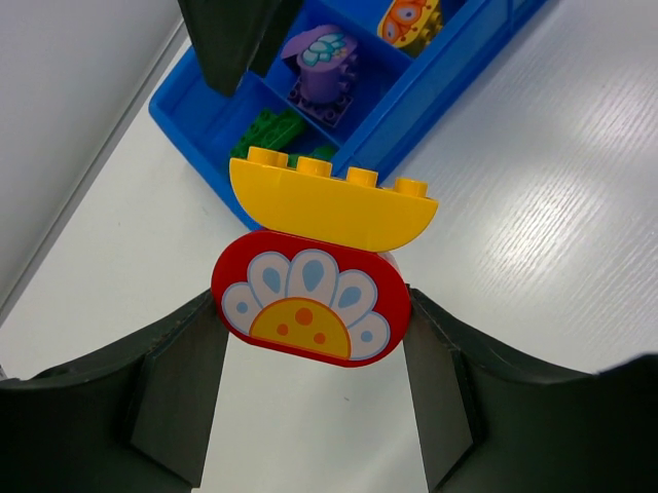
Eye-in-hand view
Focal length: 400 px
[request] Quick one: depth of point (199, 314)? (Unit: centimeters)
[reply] 11.5 cm.
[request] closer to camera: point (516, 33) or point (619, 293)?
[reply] Point (619, 293).
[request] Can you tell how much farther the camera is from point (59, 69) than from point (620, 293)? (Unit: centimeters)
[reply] 19.5 cm.
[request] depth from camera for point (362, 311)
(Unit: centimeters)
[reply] 12.4 cm.
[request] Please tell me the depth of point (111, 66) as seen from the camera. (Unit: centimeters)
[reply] 50.8 cm.
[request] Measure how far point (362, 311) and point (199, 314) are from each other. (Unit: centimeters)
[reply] 4.8 cm.
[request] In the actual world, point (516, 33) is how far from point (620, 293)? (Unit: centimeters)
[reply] 22.0 cm.
